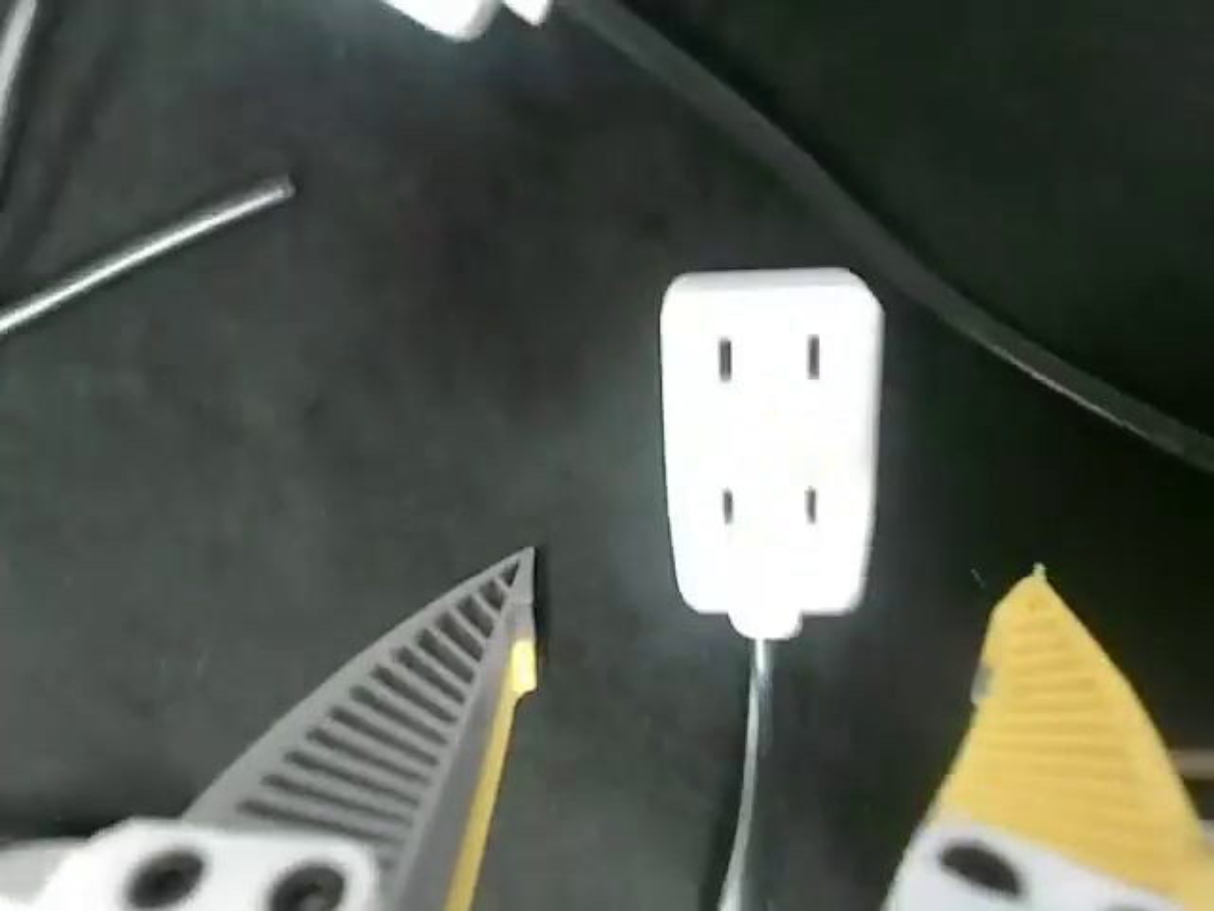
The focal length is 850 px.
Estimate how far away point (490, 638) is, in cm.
11.2
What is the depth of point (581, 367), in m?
0.149
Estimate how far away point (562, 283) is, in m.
0.145
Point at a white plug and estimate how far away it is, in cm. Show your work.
Location: (769, 352)
Endpoints: (666, 454), (877, 454)
Size in pixels = 877 − 666 = 211 px
True size ≈ 3.2 cm
Distance = focal length × true size ÷ size in pixels = 850 × 3.2 ÷ 211 = 12.9 cm
